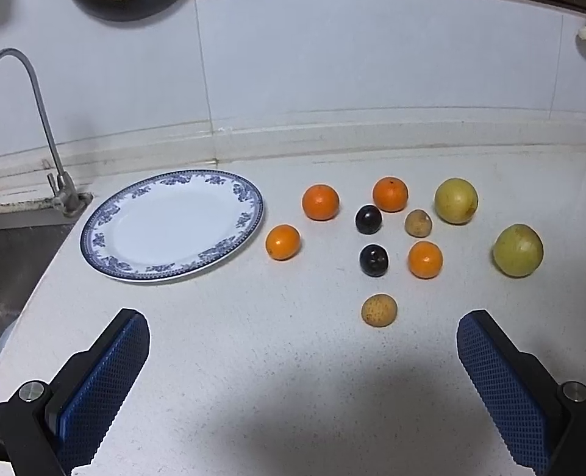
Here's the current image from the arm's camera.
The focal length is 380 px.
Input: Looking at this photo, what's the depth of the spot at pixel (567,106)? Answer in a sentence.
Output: As far as I can tell, the spot at pixel (567,106) is 52.5 centimetres from the camera.
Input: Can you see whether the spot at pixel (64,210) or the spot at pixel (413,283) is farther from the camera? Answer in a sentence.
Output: Of the pair the spot at pixel (64,210) and the spot at pixel (413,283), the one farther out is the spot at pixel (64,210).
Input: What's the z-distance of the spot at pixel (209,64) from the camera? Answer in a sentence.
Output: The spot at pixel (209,64) is at a depth of 48.0 centimetres.
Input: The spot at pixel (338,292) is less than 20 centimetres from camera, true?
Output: No
